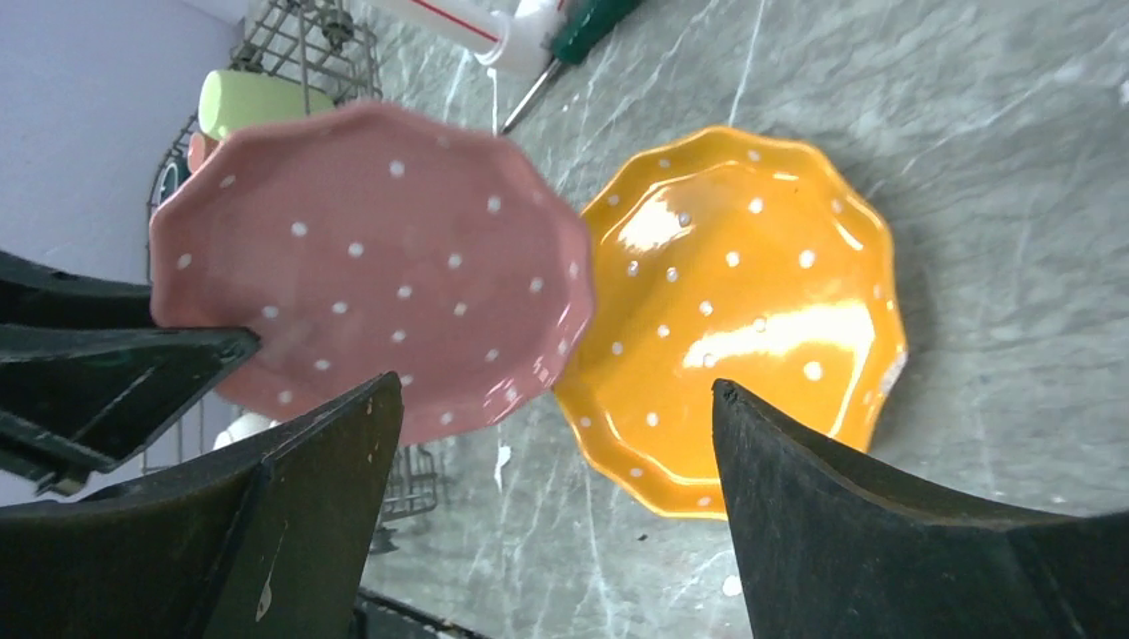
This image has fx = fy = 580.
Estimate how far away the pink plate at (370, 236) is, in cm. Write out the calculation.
True size ≈ 19.4 cm
Opposite edges: (151, 227), (591, 310)
Size in the image = √((591 − 151)² + (310 − 227)²) = 448 px
Depth = focal length × true size ÷ size in the image = 580 × 19.4 ÷ 448 = 25.1 cm
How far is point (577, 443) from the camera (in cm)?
33.0
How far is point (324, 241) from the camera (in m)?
0.255
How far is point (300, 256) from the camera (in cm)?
25.6
